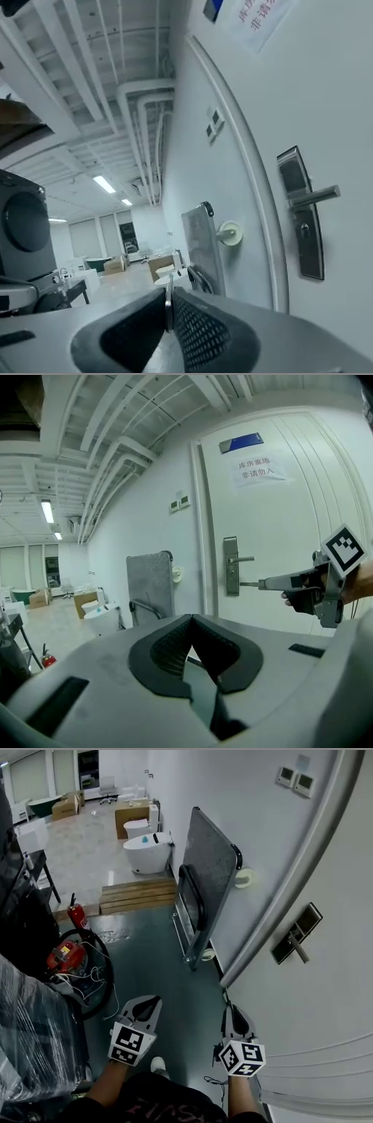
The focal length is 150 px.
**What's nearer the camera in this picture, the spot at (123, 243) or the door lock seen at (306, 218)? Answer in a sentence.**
The door lock seen at (306, 218) is closest.

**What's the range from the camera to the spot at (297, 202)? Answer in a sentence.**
It's about 0.34 m away.

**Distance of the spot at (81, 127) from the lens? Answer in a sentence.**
The camera is 1.51 m from the spot at (81, 127).

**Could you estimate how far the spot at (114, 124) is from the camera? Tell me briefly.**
About 1.53 m.

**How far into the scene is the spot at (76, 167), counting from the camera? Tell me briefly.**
Looks like 2.20 m.

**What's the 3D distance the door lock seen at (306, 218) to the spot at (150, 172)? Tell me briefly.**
About 2.93 m apart.

